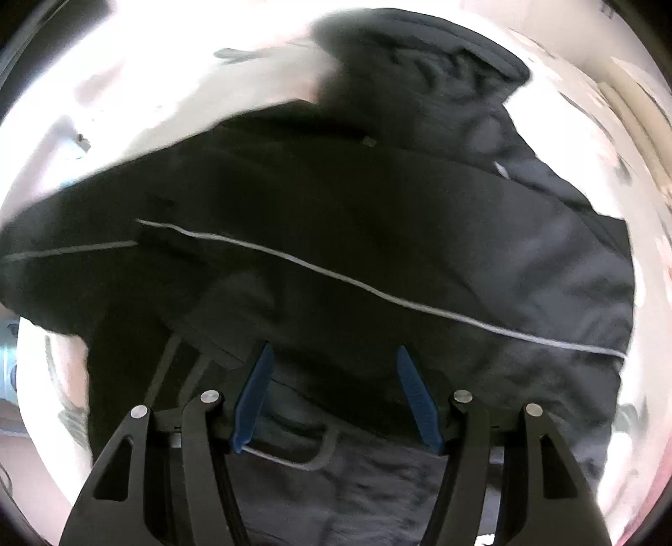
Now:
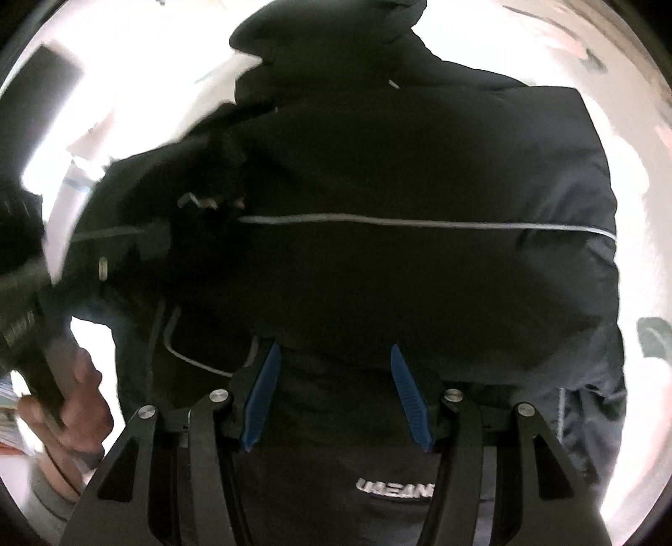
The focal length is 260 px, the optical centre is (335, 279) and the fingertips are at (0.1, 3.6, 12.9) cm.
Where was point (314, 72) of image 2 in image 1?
[417, 118]
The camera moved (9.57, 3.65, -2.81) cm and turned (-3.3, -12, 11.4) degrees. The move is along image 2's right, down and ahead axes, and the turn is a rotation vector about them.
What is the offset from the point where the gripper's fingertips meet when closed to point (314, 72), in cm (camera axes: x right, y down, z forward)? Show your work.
Same point in image 1: (417, 118)
Lens distortion: too large to triangulate
Depth: about 19.4 cm
Right of the camera: about -2.1 cm
Down from the camera: about -20.2 cm
From the fingertips = (right, down, depth) - fingertips = (-2.1, -20.2, 19.4) - (0.1, 3.6, 12.9) = (-2.2, -23.8, 6.5) cm
Would the fingertips close on that exact spot? no
